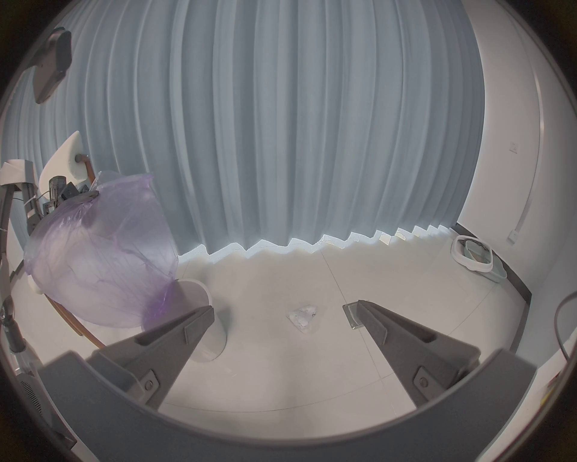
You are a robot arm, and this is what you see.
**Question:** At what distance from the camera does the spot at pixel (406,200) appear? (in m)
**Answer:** It's about 0.760 m away.

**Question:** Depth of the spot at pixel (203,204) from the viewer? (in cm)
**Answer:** The camera is 67.0 cm from the spot at pixel (203,204).

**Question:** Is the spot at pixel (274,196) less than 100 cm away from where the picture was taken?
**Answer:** Yep.

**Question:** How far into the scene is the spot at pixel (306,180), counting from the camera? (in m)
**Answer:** The depth is 0.710 m.

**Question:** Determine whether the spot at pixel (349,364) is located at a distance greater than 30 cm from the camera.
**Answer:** Yep.

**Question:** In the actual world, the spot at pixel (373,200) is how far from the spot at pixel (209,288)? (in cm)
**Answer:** It's about 94.8 cm.

